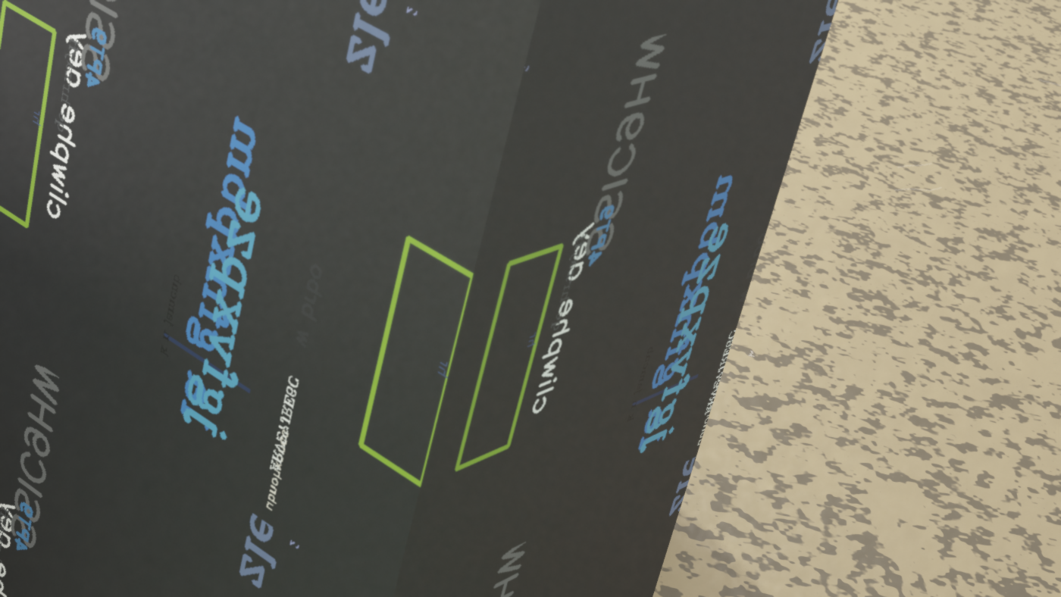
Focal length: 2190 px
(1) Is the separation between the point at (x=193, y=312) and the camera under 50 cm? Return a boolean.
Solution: true
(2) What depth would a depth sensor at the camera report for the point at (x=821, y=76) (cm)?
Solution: ~72 cm
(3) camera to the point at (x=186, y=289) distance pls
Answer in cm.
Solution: ~25 cm
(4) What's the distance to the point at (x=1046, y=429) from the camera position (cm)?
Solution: ~52 cm
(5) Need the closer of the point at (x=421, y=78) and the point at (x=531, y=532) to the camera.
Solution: the point at (x=421, y=78)
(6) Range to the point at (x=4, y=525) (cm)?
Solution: ~28 cm
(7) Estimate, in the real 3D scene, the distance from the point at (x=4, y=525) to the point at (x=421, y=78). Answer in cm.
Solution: ~10 cm
